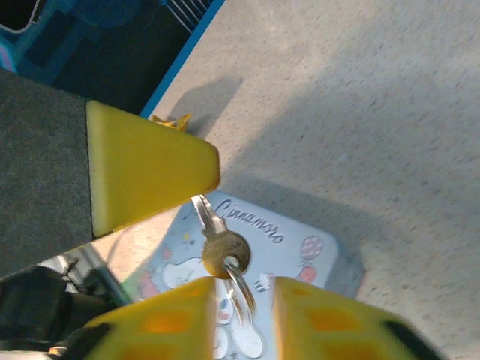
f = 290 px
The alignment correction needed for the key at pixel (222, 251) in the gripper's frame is 8 millimeters left and 10 millimeters up.
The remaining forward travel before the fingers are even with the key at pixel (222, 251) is 8 millimeters.
